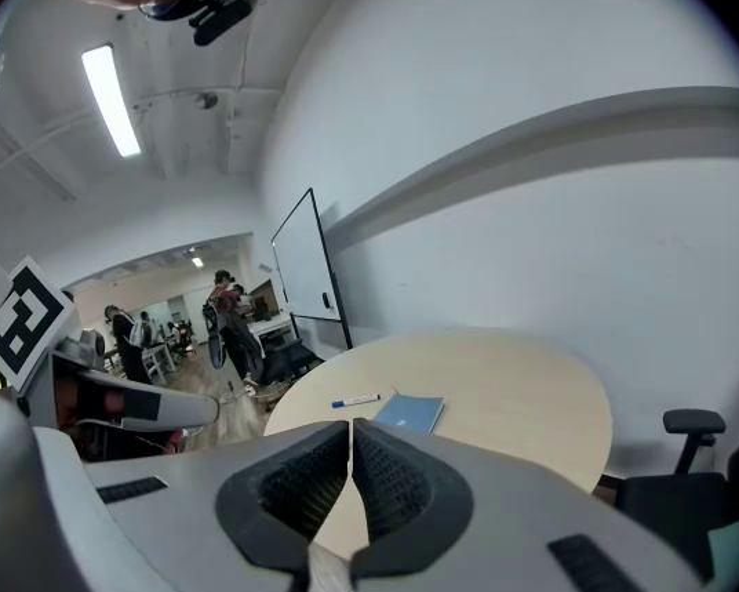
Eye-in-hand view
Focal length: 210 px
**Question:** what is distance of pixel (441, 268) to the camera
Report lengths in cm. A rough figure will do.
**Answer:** around 113 cm

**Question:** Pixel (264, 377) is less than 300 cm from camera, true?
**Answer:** yes

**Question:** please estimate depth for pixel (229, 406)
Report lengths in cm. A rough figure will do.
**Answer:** around 207 cm

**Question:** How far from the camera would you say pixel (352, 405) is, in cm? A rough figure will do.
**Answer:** around 59 cm

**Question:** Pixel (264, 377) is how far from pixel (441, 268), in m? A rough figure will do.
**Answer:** around 1.63 m

